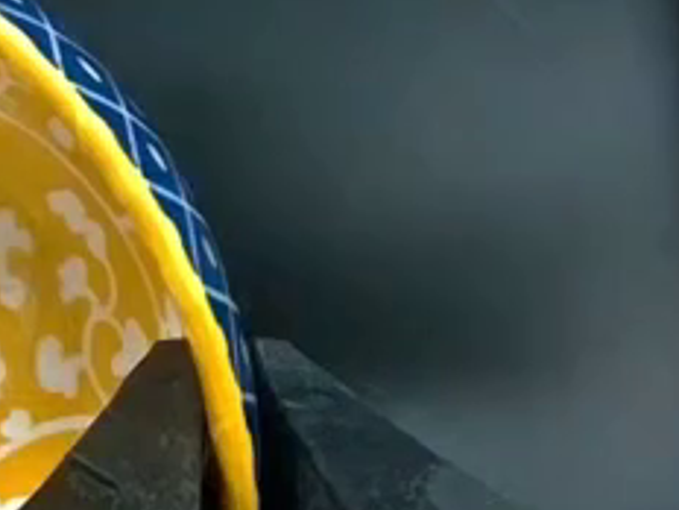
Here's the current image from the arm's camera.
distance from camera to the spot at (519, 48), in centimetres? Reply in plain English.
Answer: Measured from the camera, the spot at (519, 48) is 16.2 centimetres away.
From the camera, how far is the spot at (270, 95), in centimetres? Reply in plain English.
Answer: The camera is separated from the spot at (270, 95) by 15.9 centimetres.
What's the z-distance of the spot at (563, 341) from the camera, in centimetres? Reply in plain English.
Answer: The distance from the camera to the spot at (563, 341) is 16.6 centimetres.
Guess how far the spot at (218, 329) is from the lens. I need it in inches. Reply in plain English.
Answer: The range from the camera to the spot at (218, 329) is 3.4 inches.
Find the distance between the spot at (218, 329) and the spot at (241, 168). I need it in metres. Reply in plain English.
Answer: The spot at (241, 168) lies at a distance from the spot at (218, 329) of about 0.077 metres.
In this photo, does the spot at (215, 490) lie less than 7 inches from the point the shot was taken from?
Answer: Yep.
